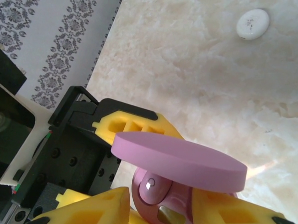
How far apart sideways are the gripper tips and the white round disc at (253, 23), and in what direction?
0.150 m to the right
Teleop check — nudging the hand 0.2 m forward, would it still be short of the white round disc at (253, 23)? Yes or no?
Yes
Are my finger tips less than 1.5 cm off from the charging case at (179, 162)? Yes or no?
No
